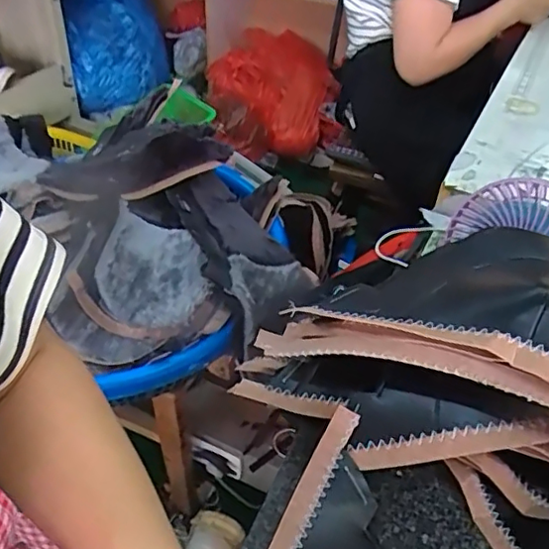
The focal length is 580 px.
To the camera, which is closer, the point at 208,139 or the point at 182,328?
the point at 182,328

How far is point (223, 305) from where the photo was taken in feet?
2.394

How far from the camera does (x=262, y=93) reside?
187.9cm

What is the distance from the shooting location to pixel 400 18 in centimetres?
93.3

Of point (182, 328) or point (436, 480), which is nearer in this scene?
point (436, 480)

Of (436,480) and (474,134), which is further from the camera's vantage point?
(474,134)

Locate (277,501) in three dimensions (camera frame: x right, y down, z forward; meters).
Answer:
(0.002, 0.147, 0.375)

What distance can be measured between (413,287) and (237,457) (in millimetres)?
668

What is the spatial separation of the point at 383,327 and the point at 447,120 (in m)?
0.777

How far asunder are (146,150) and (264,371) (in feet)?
1.593

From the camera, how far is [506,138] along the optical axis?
75.5cm

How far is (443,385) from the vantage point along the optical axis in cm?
36.9

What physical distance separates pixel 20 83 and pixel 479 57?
4.363ft

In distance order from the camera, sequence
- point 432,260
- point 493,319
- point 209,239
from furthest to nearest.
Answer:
point 209,239 > point 432,260 > point 493,319

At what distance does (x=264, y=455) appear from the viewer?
95.5cm

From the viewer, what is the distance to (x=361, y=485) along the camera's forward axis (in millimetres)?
370

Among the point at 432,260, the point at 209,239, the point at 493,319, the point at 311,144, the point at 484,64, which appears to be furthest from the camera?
the point at 311,144

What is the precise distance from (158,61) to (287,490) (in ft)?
5.645

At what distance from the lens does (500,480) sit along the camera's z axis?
379mm

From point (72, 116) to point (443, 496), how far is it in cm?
174.3

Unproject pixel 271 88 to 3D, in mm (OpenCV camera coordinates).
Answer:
(-11, -590, 1846)

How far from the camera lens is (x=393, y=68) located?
1016 mm

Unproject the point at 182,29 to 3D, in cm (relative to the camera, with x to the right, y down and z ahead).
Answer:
(-29.9, -80.1, 189.8)
